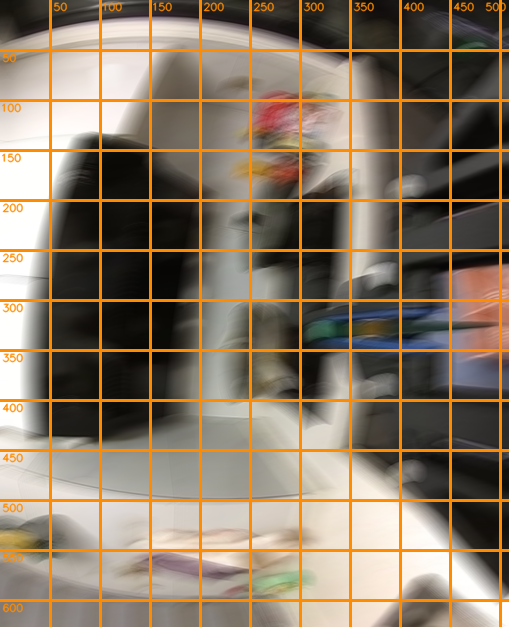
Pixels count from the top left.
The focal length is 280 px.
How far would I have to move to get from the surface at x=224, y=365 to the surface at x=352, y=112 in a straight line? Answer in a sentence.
The segment joining the surface at x=224, y=365 and the surface at x=352, y=112 has a length of 108.4 centimetres.
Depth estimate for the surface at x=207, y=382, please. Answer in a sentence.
The z-distance from the camera to the surface at x=207, y=382 is 112.8 centimetres.
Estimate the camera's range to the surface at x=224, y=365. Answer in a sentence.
The camera is separated from the surface at x=224, y=365 by 115.0 centimetres.
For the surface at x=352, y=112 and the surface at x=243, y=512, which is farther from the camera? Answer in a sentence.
Checking the surface at x=352, y=112 against the surface at x=243, y=512, the farther from the camera turns out to be the surface at x=352, y=112.
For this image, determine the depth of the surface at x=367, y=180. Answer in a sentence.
From the viewpoint of this photo, the surface at x=367, y=180 is 65.0 centimetres away.
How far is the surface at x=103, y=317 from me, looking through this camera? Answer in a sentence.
The estimated depth of the surface at x=103, y=317 from the camera is 70.5 centimetres.
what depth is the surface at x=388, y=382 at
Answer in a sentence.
The distance from the camera to the surface at x=388, y=382 is 7.1 centimetres.
